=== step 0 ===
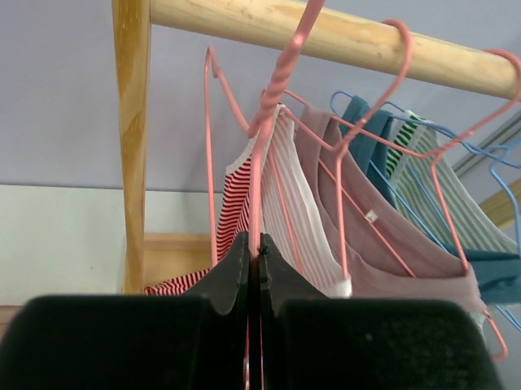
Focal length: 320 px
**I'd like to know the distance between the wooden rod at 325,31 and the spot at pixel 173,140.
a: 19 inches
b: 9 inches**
a: 19 inches

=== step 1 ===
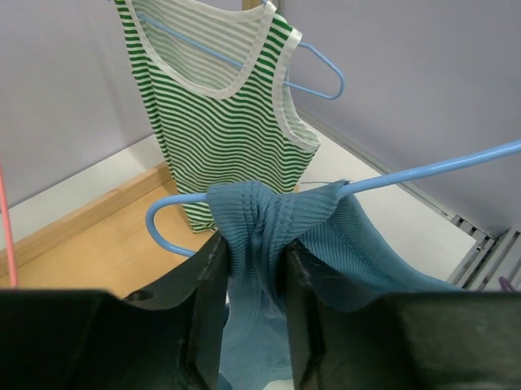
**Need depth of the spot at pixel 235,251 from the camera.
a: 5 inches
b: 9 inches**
a: 5 inches

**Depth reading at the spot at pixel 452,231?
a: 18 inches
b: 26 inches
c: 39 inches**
b: 26 inches

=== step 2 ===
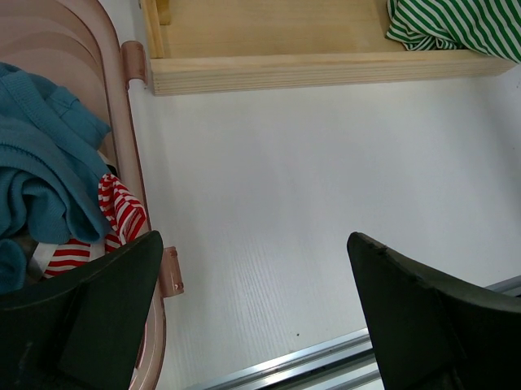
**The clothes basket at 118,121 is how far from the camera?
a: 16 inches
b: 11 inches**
b: 11 inches

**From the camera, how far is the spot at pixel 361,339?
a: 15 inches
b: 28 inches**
a: 15 inches

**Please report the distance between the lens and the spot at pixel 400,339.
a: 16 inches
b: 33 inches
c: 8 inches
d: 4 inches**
d: 4 inches

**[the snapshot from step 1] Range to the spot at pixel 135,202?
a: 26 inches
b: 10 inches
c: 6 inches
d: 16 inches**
a: 26 inches

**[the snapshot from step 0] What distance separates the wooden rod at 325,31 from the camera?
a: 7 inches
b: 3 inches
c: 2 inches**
a: 7 inches

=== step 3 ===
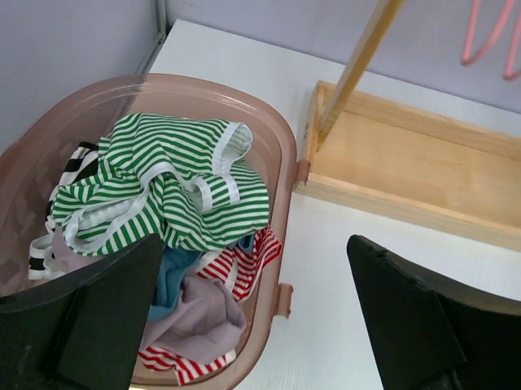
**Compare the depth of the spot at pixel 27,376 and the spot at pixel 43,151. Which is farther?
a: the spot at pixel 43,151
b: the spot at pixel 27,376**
a: the spot at pixel 43,151

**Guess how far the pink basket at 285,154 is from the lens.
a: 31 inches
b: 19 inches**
b: 19 inches

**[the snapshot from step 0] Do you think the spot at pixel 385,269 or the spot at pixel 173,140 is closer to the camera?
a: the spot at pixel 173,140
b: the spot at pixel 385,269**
b: the spot at pixel 385,269

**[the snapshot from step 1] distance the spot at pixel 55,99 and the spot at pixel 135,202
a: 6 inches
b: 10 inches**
b: 10 inches

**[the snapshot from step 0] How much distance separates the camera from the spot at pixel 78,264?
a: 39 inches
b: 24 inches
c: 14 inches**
b: 24 inches

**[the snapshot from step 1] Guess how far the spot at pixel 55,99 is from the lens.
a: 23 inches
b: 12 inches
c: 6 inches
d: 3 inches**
a: 23 inches

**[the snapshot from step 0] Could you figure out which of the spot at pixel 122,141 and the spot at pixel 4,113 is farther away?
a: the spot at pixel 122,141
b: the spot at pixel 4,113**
b: the spot at pixel 4,113

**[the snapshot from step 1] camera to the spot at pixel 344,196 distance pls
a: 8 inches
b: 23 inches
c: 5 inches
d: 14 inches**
c: 5 inches

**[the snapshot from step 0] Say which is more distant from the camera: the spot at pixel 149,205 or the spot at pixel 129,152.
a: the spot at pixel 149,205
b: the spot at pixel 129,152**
a: the spot at pixel 149,205

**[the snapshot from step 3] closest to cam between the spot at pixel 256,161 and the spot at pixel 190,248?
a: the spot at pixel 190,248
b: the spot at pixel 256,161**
a: the spot at pixel 190,248

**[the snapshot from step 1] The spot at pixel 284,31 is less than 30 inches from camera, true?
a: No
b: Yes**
b: Yes

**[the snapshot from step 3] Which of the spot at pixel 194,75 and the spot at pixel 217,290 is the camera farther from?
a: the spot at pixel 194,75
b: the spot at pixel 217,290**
a: the spot at pixel 194,75

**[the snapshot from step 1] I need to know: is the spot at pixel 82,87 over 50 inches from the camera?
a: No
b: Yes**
a: No

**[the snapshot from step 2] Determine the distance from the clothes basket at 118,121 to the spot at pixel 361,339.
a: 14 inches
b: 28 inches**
a: 14 inches

